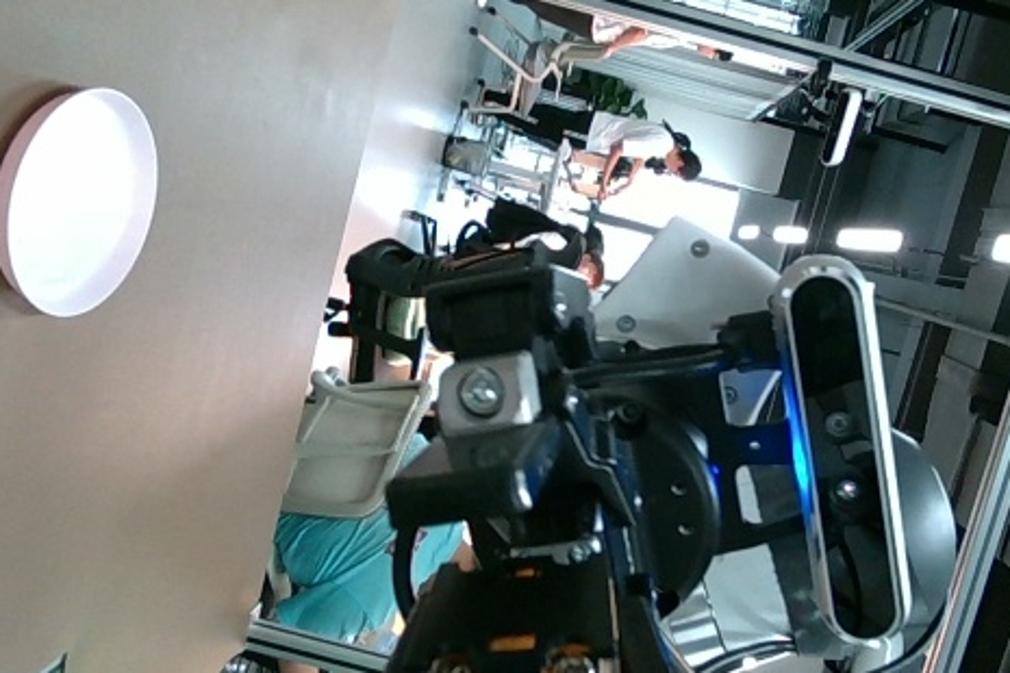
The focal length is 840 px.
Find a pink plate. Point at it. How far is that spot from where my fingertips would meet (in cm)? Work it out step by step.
Where the fingertips would meet: at (538, 640), depth: about 16.4 cm
Pink plate: at (74, 202), depth: about 65.7 cm
Ahead = object depth - fingertip depth = 65.7 - 16.4 = 49.3 cm
Right of the fingertips: about -39.5 cm
Down from the fingertips: about -15.6 cm
Straight-line distance = sqrt(ahead^2 + right^2 + down^2) = sqrt(49.3^2 + (-39.5)^2 + (-15.6)^2) = 65.1 cm
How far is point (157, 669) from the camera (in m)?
1.06
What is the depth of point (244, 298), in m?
1.06
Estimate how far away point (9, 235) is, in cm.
58.8
